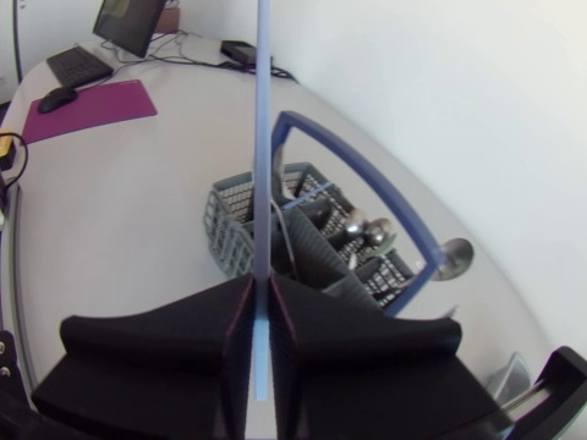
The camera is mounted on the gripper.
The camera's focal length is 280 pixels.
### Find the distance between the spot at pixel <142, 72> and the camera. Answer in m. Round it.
0.71 m.

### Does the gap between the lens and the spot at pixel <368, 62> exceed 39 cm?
Yes.

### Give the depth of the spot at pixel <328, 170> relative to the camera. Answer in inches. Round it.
24 in, roughly.

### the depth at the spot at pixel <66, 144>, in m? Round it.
About 0.41 m from the camera.

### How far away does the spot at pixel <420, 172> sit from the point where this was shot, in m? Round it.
Around 0.72 m.

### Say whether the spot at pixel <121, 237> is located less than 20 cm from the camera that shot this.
No.

